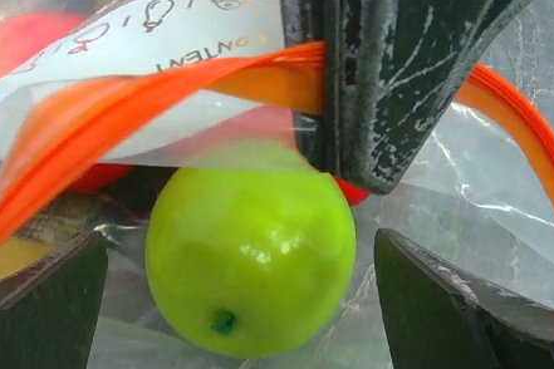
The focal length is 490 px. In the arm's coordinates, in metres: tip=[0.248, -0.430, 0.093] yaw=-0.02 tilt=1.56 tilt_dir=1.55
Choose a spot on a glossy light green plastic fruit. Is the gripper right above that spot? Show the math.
Glossy light green plastic fruit: pixel (251, 235)
Going straight down, the gripper lands at: (238, 240)
Error right in the picture: about 0.004 m
Error up in the picture: about 0.003 m
Picture right, in the arm's axes = (cos(yaw), sin(yaw)) = (cos(-0.02), sin(-0.02)) = (1.000, -0.020)
Picture up, in the arm's axes = (-sin(yaw), cos(yaw)) = (0.020, 1.000)
Move = error right * picture right + error up * picture up = 0.004 * (1.000, -0.020) + 0.003 * (0.020, 1.000) = (0.004, 0.003) m
Target = tip + move = (0.248, -0.430) + (0.004, 0.003) = (0.252, -0.427) m
Length of the move = sqrt(0.004^2 + 0.003^2) = 0.005 m
Lined up (within 0.02 m)? 0.005 < 0.02, so yes
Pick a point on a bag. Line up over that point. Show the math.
Bag: pixel (151, 28)
Going straight down, the gripper lands at: (238, 240)
Error right in the picture: about -0.019 m
Error up in the picture: about 0.013 m
Picture right, in the arm's axes = (cos(yaw), sin(yaw)) = (cos(-0.02), sin(-0.02)) = (1.000, -0.020)
Picture up, in the arm's axes = (-sin(yaw), cos(yaw)) = (0.020, 1.000)
Move = error right * picture right + error up * picture up = -0.019 * (1.000, -0.020) + 0.013 * (0.020, 1.000) = (-0.019, 0.013) m
Target = tip + move = (0.248, -0.430) + (-0.019, 0.013) = (0.229, -0.417) m
Length of the move = sqrt((-0.019)^2 + 0.013^2) = 0.023 m
Lined up to begin with (within 0.02 m)? 0.023 >= 0.02, so no
